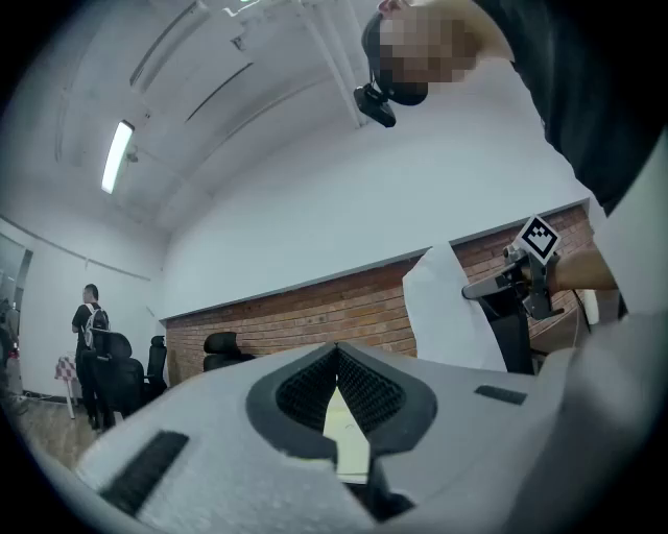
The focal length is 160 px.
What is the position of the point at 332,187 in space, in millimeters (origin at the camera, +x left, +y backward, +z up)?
(14, -1104, 596)

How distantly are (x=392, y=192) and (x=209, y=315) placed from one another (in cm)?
210.0

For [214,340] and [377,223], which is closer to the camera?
[377,223]

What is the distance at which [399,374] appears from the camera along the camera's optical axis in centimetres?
6.3

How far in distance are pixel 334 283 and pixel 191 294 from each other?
68.08 inches

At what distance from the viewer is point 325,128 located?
144.9 centimetres

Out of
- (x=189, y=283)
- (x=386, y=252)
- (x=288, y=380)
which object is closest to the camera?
(x=288, y=380)

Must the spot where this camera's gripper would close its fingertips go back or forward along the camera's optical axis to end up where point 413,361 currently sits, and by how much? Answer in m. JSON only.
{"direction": "back", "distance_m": 0.034}

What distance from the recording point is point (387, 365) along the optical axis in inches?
2.82

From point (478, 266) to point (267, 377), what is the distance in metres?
1.095

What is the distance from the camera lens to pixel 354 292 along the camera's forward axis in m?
0.962

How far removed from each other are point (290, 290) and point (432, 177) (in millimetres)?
1261

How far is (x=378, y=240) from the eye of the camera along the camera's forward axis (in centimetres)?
86.1

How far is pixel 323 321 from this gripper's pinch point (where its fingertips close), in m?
0.922

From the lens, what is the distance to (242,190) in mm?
1618

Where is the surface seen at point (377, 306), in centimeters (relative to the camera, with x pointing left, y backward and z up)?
(-25.2, -88.9, -23.2)

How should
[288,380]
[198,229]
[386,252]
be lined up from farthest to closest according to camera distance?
[198,229], [386,252], [288,380]

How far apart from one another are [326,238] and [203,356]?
1.897 metres

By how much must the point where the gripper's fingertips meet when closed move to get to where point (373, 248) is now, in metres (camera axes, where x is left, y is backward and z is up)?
(-0.208, -0.746, 0.153)

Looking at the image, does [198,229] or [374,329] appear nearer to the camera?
[374,329]

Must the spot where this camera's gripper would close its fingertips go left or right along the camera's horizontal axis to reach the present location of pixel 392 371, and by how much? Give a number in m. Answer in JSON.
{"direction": "right", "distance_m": 0.021}

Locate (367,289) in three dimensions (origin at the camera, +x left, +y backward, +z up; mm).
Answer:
(-204, -937, -139)

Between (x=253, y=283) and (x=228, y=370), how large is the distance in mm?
1180

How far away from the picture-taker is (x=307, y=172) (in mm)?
1271

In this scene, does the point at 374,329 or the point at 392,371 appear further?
the point at 374,329

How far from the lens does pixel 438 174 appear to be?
84.4cm

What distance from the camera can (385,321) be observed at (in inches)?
33.27
